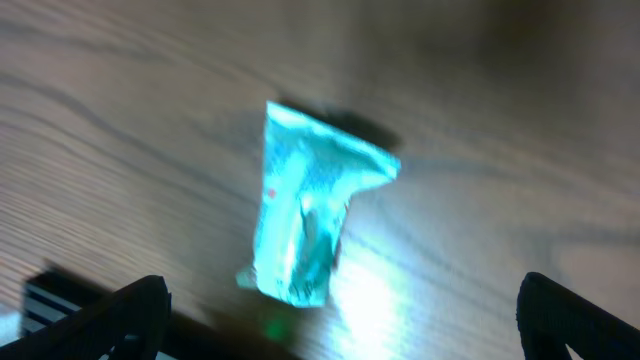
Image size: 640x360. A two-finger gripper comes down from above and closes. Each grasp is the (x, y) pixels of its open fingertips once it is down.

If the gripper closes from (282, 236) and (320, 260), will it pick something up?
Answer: No

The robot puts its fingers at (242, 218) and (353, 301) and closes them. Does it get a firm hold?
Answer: Yes

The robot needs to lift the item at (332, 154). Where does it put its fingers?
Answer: [[257, 170], [347, 217]]

